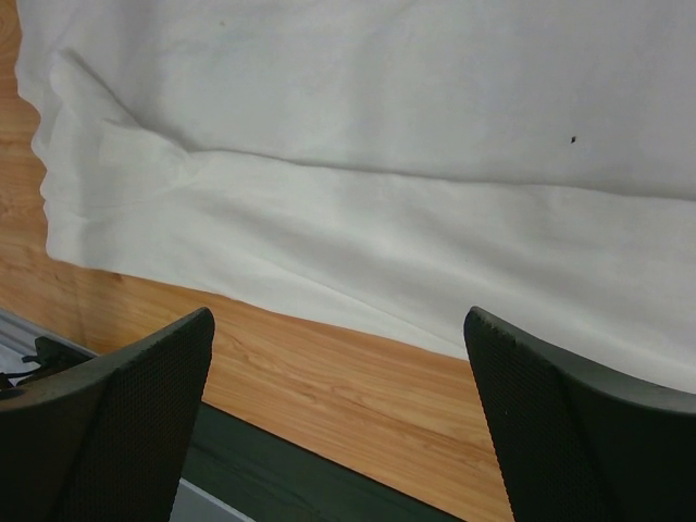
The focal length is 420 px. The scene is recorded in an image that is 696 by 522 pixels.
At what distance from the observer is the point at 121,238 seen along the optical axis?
1.418 ft

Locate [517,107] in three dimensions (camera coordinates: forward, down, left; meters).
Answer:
(0.225, -0.082, -0.093)

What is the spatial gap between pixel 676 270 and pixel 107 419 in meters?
0.249

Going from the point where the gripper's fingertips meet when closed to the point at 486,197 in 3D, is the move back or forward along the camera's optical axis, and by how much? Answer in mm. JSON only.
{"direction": "forward", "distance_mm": 95}

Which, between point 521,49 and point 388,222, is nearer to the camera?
point 521,49

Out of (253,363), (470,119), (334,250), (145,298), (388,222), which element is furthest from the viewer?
(145,298)

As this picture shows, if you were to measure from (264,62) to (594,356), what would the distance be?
0.283 m

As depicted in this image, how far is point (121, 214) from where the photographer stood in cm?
42.2

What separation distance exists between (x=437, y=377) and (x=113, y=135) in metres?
0.325

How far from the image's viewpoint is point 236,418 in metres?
0.418

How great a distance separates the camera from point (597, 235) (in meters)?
0.221

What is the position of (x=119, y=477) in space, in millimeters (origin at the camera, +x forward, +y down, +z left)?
(85, 45, 46)

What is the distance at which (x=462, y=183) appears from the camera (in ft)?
0.817

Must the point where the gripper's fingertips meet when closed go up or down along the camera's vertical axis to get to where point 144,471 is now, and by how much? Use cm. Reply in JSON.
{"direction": "down", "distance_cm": 2.9}

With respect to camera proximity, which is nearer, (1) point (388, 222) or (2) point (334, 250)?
(1) point (388, 222)

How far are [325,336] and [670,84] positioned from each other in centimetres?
26.0

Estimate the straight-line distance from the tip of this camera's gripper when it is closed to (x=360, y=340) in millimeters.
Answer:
175

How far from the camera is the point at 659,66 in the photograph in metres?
0.191

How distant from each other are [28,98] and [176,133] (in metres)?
0.233

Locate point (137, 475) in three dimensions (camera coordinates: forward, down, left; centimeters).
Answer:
(9.2, 4.8, 4.6)

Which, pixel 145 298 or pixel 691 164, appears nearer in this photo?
pixel 691 164

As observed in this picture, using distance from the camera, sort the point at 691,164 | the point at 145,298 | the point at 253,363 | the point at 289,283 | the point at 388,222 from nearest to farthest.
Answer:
the point at 691,164 < the point at 388,222 < the point at 289,283 < the point at 253,363 < the point at 145,298

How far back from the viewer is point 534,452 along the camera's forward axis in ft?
0.316

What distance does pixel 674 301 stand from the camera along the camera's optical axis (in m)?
0.212

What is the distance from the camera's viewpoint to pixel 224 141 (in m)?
0.330

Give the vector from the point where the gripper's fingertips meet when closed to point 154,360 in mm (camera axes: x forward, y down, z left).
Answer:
(-48, 4, 44)

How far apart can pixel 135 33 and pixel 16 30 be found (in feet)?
0.617
